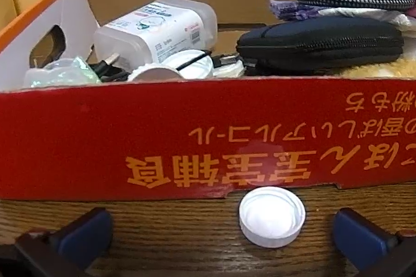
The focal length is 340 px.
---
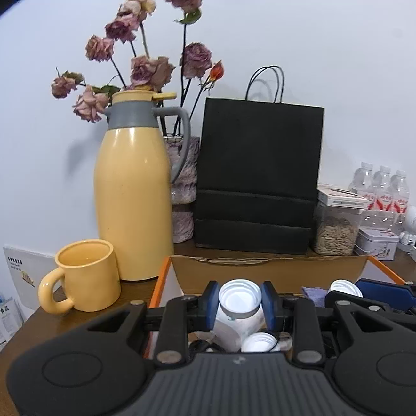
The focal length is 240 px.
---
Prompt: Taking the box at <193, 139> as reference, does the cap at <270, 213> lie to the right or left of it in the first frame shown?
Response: right

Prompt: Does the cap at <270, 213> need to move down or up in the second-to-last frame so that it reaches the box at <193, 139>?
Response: up

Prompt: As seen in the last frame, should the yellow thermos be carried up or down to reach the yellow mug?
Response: down

